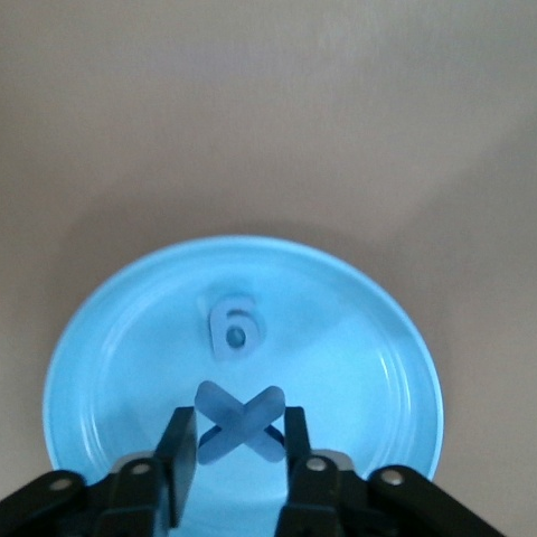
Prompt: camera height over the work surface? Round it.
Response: 22 cm.

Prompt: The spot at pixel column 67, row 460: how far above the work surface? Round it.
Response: 3 cm.

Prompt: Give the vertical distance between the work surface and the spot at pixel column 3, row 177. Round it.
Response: 0 cm.

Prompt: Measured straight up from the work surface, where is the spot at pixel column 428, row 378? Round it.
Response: 2 cm.

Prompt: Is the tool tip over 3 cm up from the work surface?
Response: Yep.

